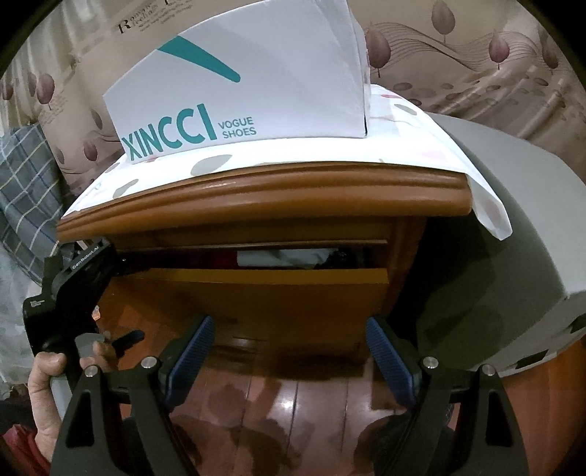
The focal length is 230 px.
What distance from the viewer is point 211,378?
1.624ft

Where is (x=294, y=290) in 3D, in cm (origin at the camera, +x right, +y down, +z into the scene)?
(0.5, 3.2, 19.5)

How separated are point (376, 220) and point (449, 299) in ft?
0.68

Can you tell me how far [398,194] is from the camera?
11.4 centimetres

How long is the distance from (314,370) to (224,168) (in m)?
0.49

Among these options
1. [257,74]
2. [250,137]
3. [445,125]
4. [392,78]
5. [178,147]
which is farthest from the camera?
[392,78]

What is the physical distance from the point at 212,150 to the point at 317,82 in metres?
0.10

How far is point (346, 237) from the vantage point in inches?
7.41

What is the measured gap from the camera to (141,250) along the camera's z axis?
242 mm

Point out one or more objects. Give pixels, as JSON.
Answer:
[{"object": "drawer", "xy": [263, 293]}]

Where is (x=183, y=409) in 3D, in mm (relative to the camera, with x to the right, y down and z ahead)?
(-274, 410, 438)

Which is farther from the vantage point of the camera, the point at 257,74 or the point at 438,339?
the point at 438,339

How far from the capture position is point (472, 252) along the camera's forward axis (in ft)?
0.67

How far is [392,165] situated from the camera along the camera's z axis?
110mm

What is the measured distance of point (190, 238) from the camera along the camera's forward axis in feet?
0.69

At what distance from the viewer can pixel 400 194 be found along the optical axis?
11.3 centimetres

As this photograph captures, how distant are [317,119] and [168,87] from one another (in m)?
0.12

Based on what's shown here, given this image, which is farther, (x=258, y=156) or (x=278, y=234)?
(x=278, y=234)
